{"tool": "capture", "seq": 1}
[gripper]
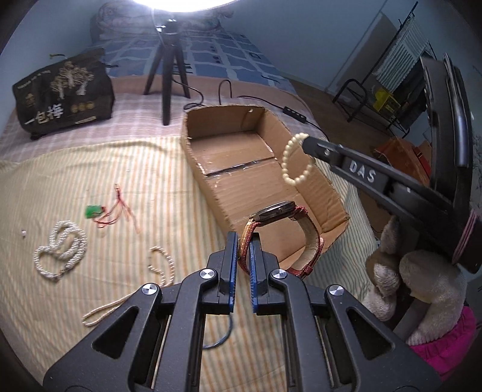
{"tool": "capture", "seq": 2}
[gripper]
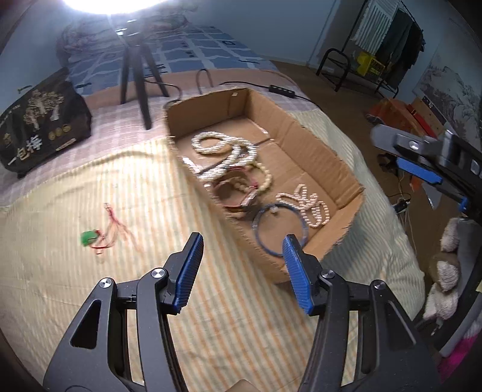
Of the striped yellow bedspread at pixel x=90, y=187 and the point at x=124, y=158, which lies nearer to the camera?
Pretty sure it's the striped yellow bedspread at pixel x=90, y=187.
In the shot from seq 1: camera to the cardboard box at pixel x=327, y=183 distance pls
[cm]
About 27.4 cm.
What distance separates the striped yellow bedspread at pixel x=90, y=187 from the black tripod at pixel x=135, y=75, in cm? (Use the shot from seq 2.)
Close to 19.4 cm.
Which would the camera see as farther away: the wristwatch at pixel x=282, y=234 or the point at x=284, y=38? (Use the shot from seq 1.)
The point at x=284, y=38 is the more distant one.
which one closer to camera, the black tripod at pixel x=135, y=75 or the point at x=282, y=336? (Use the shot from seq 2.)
I'd say the point at x=282, y=336.
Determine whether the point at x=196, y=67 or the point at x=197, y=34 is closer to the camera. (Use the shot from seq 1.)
The point at x=196, y=67 is closer.
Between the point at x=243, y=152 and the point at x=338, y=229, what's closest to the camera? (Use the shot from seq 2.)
I'd say the point at x=338, y=229.
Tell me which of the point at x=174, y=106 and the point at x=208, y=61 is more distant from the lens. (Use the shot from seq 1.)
I'd go with the point at x=208, y=61.
